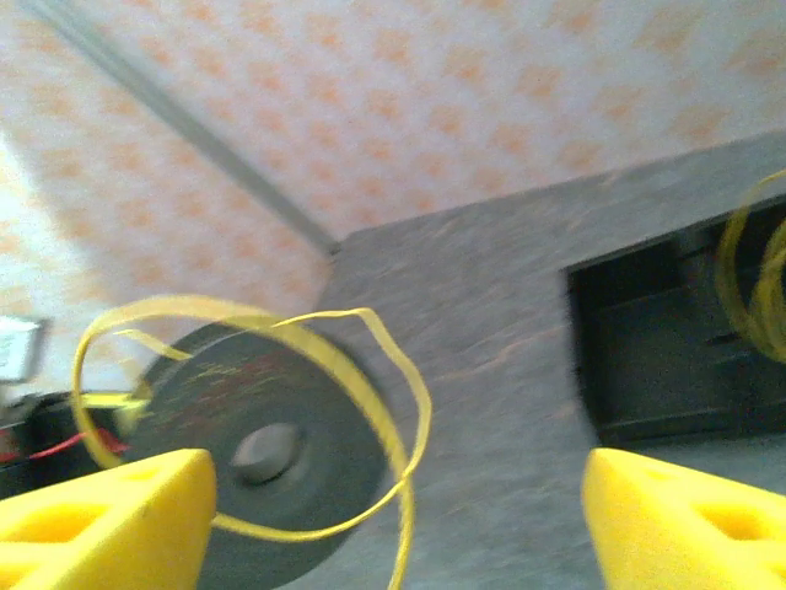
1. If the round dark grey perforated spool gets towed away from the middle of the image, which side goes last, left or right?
right
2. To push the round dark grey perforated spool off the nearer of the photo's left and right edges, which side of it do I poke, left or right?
right
